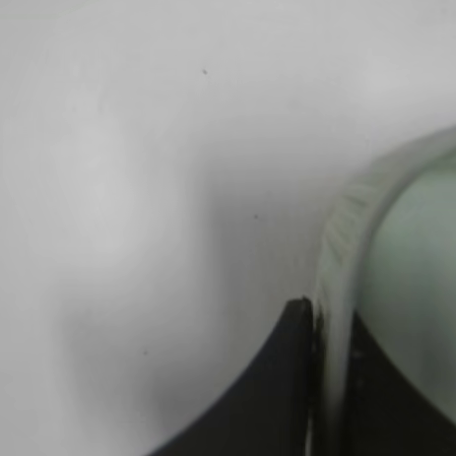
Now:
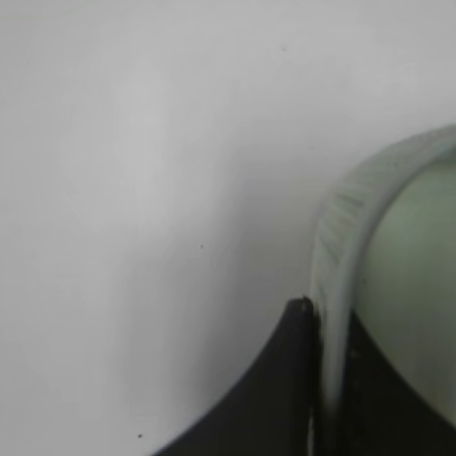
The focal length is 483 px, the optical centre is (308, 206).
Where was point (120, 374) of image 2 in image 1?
out of view
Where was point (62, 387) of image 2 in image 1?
out of view
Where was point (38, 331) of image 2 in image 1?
out of view
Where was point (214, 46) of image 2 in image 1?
[144, 94]
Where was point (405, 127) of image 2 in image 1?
[413, 152]
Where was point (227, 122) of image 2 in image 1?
[179, 189]
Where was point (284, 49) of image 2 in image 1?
[238, 81]
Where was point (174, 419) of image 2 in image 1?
out of view
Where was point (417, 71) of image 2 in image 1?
[417, 78]
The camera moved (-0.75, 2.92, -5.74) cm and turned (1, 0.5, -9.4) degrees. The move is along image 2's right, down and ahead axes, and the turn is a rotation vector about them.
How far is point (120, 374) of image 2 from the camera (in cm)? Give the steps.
Match in image 1: out of view, so can't triangulate
Depth ≈ 23.2 cm
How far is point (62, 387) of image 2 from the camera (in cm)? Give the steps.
Match in image 1: out of view, so can't triangulate
Depth ≈ 22.7 cm
